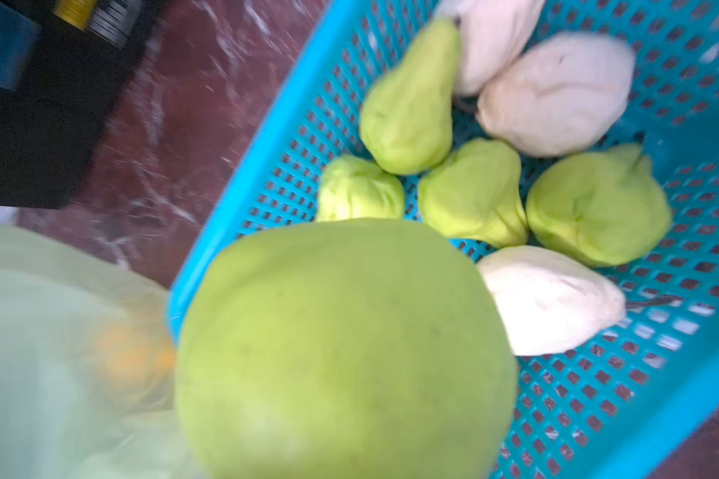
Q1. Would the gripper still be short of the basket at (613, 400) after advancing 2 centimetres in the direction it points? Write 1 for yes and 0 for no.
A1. 1

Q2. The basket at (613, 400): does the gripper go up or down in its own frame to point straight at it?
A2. Down

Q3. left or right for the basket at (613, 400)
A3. Right

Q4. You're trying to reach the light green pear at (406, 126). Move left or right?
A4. Right

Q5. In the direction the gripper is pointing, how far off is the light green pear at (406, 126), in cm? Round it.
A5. Roughly 15 centimetres

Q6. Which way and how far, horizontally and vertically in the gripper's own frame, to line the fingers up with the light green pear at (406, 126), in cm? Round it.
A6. 4 centimetres right / 7 centimetres up

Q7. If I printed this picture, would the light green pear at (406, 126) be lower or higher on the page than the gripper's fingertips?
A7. Higher

